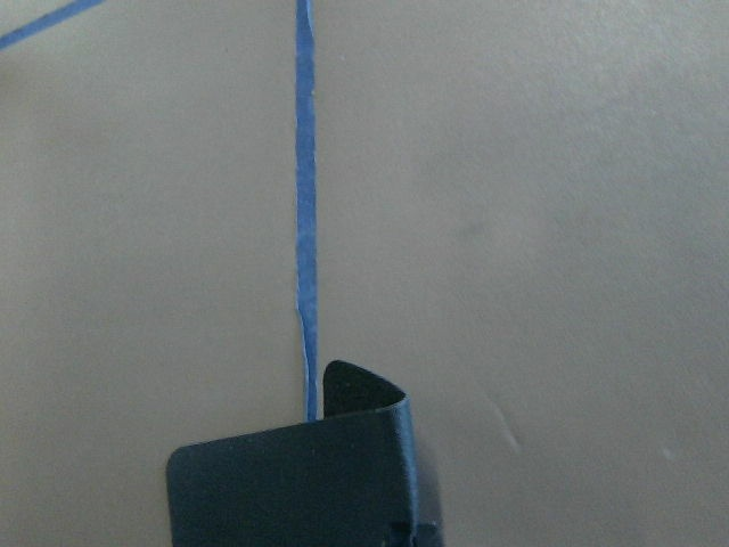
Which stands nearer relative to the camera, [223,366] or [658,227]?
[658,227]

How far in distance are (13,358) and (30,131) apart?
13.7 centimetres

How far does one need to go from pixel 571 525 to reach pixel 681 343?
0.070m

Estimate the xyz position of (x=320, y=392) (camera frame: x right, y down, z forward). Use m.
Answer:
(-0.019, 0.050, 0.220)

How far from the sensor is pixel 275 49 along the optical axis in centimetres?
25.7

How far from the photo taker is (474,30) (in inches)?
8.65

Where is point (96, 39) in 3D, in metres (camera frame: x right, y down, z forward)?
(-0.162, -0.140, 0.316)

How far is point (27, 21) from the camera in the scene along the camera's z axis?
347 mm

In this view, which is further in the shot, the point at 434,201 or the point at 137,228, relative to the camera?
the point at 137,228

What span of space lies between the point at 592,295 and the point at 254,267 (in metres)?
0.144

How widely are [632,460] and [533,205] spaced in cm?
9.3

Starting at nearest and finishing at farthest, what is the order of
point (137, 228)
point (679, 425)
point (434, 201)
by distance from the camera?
point (679, 425)
point (434, 201)
point (137, 228)

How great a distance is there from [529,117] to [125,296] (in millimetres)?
214

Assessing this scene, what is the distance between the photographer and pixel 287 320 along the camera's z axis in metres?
0.231

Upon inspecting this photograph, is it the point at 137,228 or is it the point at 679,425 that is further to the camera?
the point at 137,228

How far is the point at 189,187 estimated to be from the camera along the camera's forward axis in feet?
0.871

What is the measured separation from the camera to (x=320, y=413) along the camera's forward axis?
0.220 meters

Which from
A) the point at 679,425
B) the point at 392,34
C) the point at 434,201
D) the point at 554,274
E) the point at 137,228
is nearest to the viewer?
the point at 679,425

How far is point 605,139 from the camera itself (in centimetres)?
19.2

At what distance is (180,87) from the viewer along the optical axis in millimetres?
275

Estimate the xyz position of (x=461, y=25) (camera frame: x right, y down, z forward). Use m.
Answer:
(0.040, -0.104, 0.222)

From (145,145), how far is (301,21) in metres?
0.104

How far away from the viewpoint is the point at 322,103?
24.3cm
